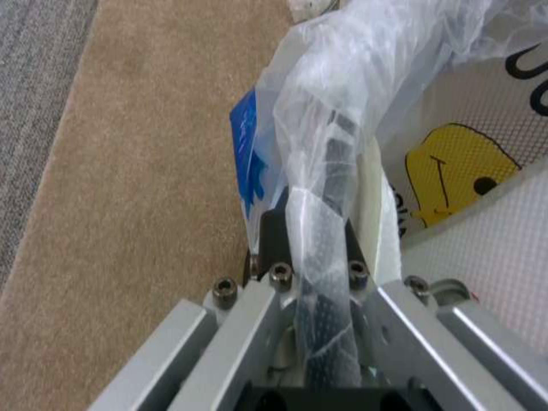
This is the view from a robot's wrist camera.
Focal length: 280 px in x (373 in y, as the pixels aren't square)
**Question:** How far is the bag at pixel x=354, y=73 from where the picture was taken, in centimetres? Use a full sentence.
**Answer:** Measured from the camera, the bag at pixel x=354, y=73 is 11.2 cm away.

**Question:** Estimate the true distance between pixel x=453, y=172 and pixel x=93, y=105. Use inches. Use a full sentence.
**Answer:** A straight line from pixel x=453, y=172 to pixel x=93, y=105 would be 18.3 in long.

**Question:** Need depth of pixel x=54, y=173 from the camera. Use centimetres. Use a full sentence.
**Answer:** Pixel x=54, y=173 sits 37.2 cm from the camera.

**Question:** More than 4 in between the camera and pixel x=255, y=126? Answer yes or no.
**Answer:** Yes

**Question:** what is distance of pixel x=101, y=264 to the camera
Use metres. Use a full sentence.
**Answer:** The estimated depth of pixel x=101, y=264 from the camera is 0.351 m.

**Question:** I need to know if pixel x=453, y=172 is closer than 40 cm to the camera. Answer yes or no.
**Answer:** Yes

